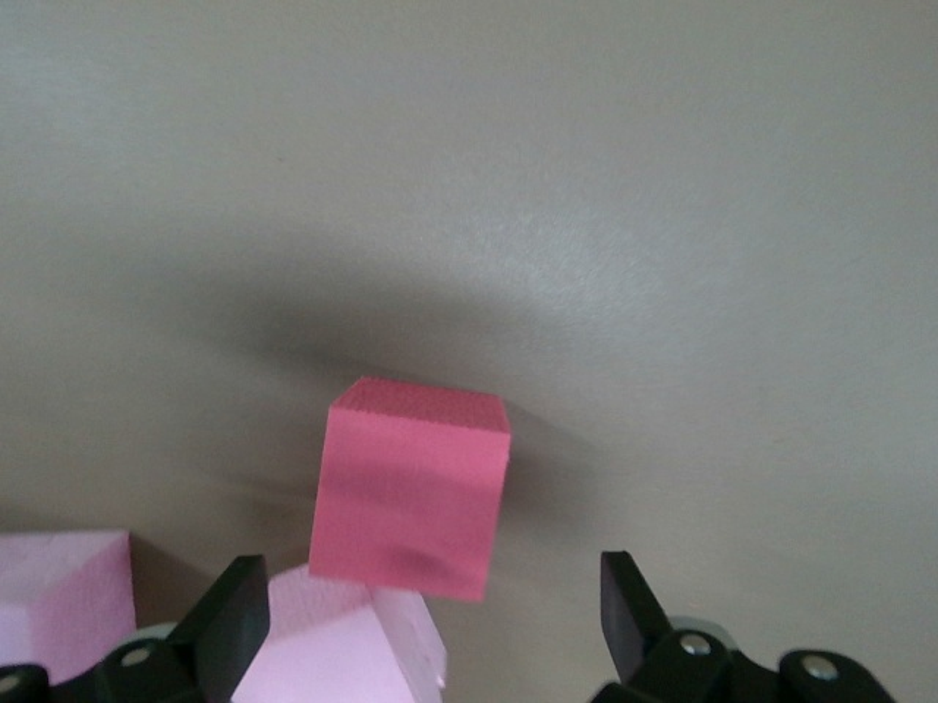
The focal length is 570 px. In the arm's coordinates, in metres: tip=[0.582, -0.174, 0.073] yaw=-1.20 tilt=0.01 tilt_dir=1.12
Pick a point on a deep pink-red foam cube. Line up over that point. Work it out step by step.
Deep pink-red foam cube: at (416, 486)
Going straight down, the gripper lands at: (437, 541)
Error right in the picture ≈ -0.006 m
Error up in the picture ≈ 0.017 m
Picture right, in the arm's axes = (cos(yaw), sin(yaw)) = (cos(-1.20), sin(-1.20)) = (0.362, -0.932)
Picture up, in the arm's axes = (-sin(yaw), cos(yaw)) = (0.932, 0.362)
Move = error right × picture right + error up × picture up = -0.006 × (0.362, -0.932) + 0.017 × (0.932, 0.362) = (0.014, 0.012) m
Goal = tip + move = (0.582, -0.174) + (0.014, 0.012) = (0.596, -0.162) m
Length of the move = √(0.014² + 0.012²) = 0.018 m
Already lined up (within 0.02 m)? 0.018 < 0.02, so yes
